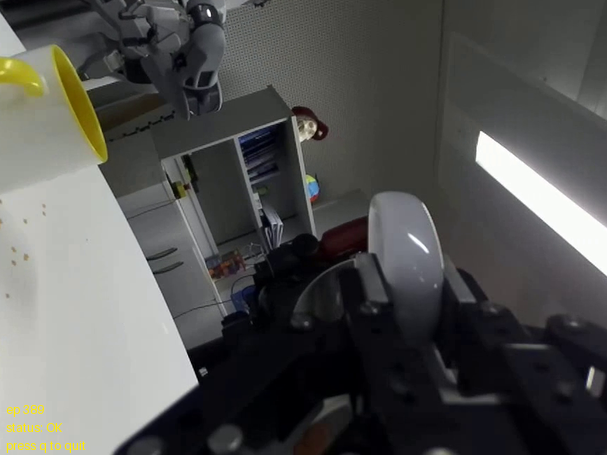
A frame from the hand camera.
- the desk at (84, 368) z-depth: 1.4 ft
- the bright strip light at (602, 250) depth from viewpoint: 6.2 ft
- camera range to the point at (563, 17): 6.9 ft
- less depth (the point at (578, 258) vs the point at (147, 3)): The point at (147, 3)
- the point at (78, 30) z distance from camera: 5.1 ft
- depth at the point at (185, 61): 4.1 ft
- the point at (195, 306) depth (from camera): 8.7 ft
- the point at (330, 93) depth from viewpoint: 9.5 ft
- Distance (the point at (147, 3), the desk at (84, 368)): 2.9 ft
